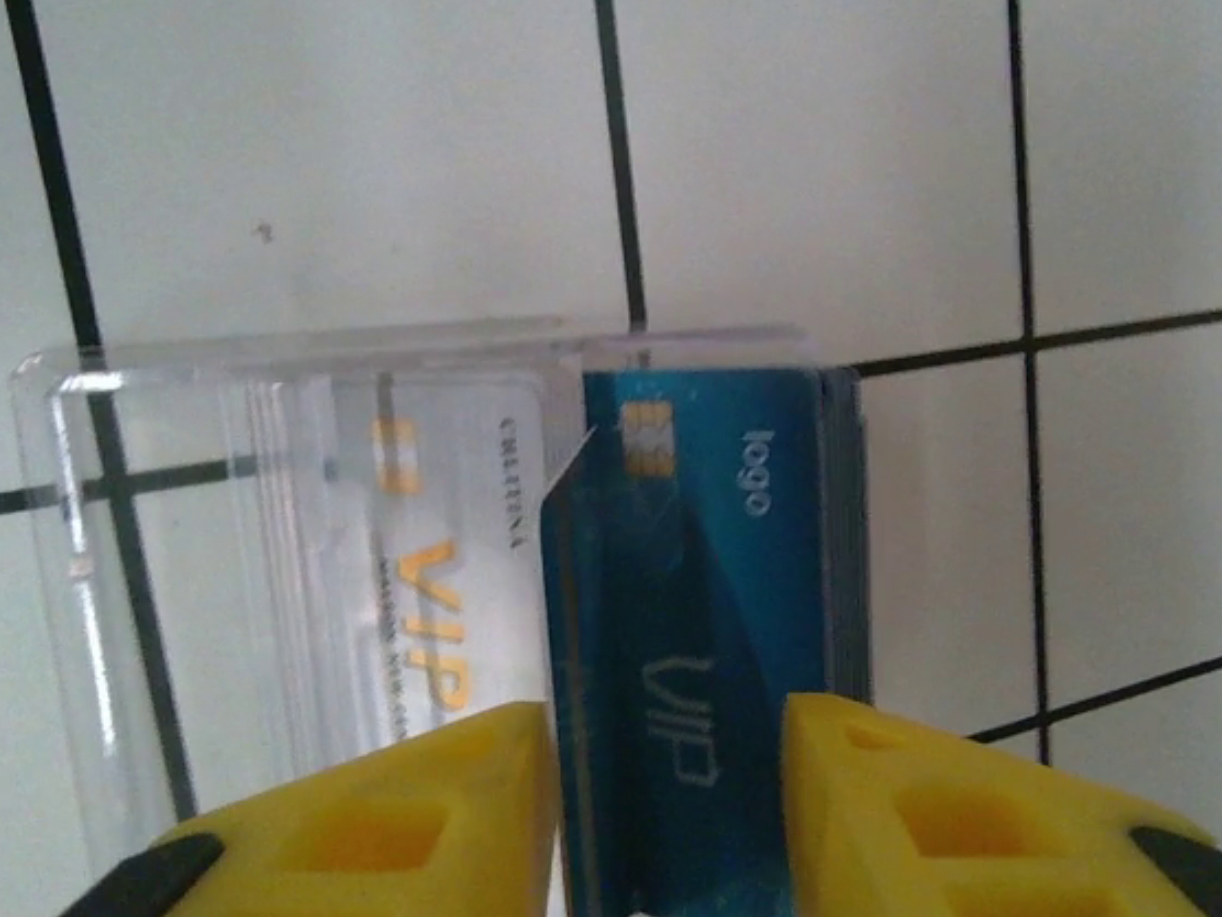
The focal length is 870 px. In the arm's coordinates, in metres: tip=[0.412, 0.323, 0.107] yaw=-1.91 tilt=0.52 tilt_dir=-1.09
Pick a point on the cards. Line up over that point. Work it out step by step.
Cards: pixel (693, 546)
Going straight down, the gripper lands at: (583, 649)
Error right in the image ≈ 0.015 m
Error up in the image ≈ 0.014 m
Image right, in the arm's axes = (cos(yaw), sin(yaw)) = (cos(-1.91), sin(-1.91)) = (-0.333, -0.943)
Image up, in the arm's axes = (-sin(yaw), cos(yaw)) = (0.943, -0.333)
Move = error right * image right + error up * image up = 0.015 * (-0.333, -0.943) + 0.014 * (0.943, -0.333) = (0.008, -0.019) m
Target = tip + move = (0.412, 0.323) + (0.008, -0.019) = (0.420, 0.304) m
Length of the move = sqrt(0.008^2 + (-0.019)^2) = 0.021 m
Lined up to begin with (within 0.02 m)? 0.021 >= 0.02, so no
